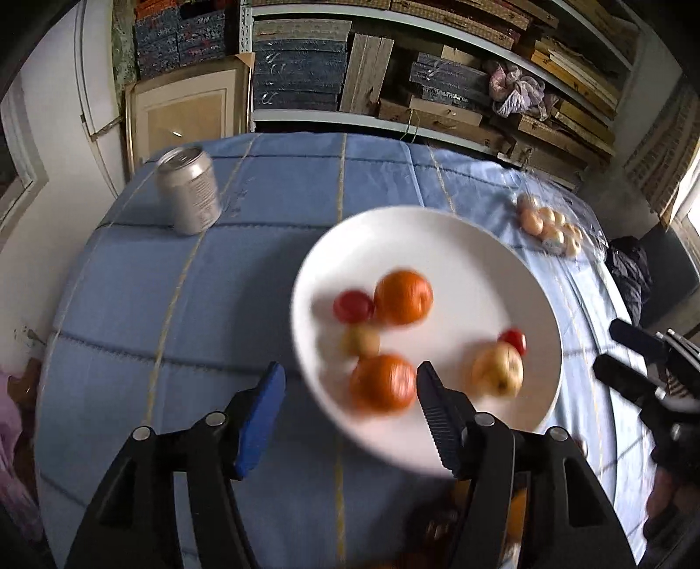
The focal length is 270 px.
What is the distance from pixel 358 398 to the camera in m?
0.160

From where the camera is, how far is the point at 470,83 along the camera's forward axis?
31.41 inches

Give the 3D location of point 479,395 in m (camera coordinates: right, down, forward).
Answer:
(0.108, 0.083, 0.199)

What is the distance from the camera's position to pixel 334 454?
0.562 ft

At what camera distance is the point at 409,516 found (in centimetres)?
14.8

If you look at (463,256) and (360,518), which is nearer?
(360,518)

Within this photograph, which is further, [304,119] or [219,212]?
[304,119]

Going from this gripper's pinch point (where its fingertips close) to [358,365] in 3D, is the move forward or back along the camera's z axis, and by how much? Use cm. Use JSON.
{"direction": "forward", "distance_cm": 3.9}

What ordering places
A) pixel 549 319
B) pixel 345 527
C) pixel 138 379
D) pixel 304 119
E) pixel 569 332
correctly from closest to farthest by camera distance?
pixel 345 527
pixel 138 379
pixel 549 319
pixel 569 332
pixel 304 119

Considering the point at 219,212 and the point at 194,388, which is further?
the point at 219,212

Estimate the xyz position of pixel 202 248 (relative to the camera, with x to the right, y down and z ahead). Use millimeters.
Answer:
(-159, -52, 252)

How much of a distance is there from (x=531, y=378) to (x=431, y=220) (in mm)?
194

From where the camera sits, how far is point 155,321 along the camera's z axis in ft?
0.656

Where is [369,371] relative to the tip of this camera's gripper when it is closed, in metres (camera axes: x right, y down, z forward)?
(0.011, 0.010, 0.031)

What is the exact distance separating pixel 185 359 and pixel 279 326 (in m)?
0.088

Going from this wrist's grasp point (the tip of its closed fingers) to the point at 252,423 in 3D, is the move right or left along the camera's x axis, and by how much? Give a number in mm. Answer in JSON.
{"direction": "left", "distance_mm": 32}

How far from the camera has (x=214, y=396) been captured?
0.179 meters

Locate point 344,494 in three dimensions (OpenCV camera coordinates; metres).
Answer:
(-0.005, 0.141, 0.155)

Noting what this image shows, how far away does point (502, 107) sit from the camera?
2.559 ft

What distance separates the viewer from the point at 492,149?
40.95 inches

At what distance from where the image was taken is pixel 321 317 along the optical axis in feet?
0.700

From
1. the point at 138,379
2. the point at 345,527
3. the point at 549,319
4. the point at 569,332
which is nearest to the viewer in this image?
the point at 345,527

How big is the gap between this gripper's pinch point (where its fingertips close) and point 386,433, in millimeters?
69

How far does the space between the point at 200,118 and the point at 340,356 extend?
1.170 meters

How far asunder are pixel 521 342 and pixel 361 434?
159 millimetres

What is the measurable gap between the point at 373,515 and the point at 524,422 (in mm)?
140

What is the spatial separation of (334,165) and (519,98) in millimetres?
1037
